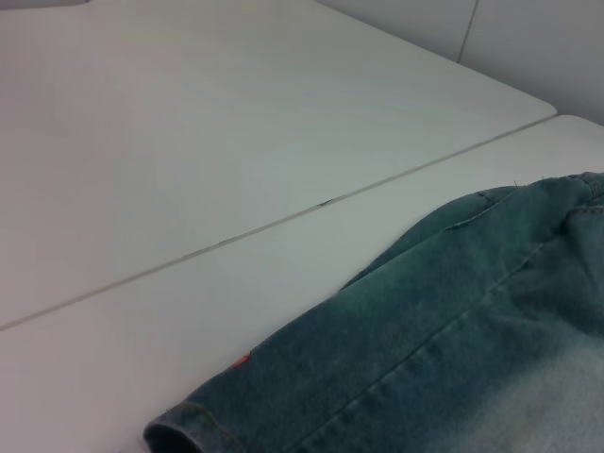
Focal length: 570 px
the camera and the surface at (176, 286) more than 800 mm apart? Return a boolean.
false
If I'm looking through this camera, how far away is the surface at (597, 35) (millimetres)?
760 mm
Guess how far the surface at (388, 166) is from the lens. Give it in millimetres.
583 mm
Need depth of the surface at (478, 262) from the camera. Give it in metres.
0.41 m
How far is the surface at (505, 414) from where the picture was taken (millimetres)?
308 mm
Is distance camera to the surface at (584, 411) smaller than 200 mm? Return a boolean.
false
